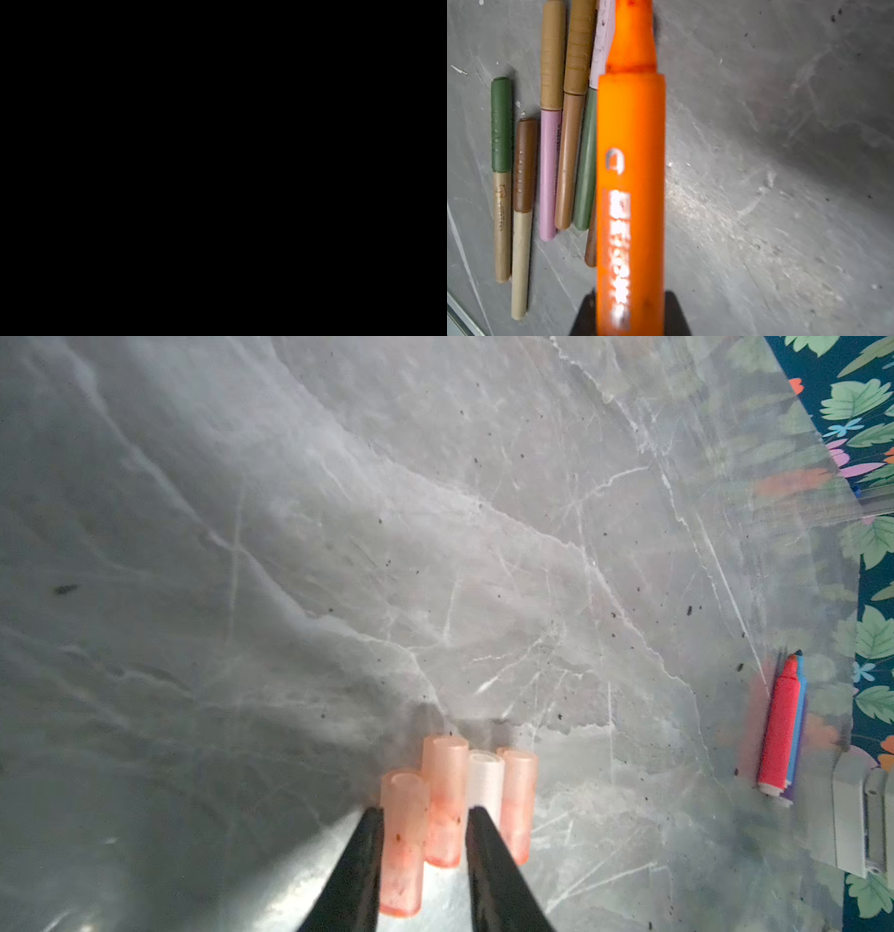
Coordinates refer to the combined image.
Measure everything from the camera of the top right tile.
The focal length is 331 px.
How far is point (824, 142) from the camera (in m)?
0.136
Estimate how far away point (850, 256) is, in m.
0.137
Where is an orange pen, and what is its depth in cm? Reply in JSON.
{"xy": [631, 168], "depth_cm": 6.6}
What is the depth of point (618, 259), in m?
0.066
